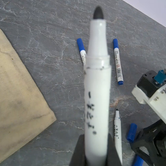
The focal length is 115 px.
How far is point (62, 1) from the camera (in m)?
0.336
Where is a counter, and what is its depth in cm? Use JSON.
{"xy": [41, 20], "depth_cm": 27.9}
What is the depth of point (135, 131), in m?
0.246
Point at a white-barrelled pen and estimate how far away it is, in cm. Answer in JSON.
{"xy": [97, 84], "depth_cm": 5.1}
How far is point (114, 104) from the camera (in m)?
0.264
